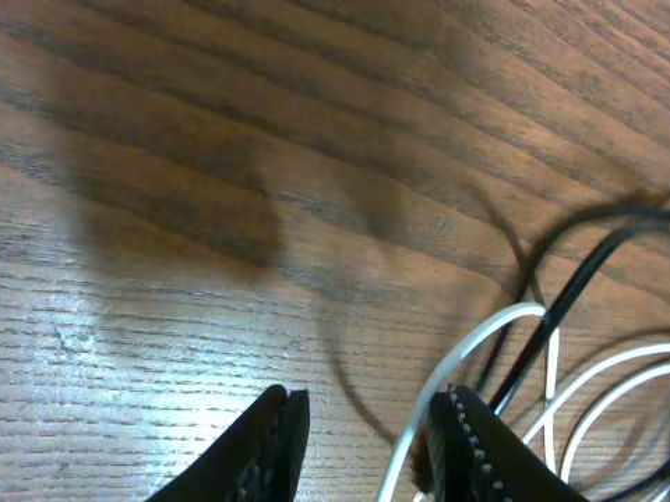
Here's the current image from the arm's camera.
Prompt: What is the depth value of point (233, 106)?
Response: 10.7 centimeters

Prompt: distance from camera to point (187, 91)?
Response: 10.3 centimeters

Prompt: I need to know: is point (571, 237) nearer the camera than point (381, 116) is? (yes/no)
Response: no

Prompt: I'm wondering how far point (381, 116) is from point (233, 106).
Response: 3.7 centimeters

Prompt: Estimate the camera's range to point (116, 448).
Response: 12.2 centimeters

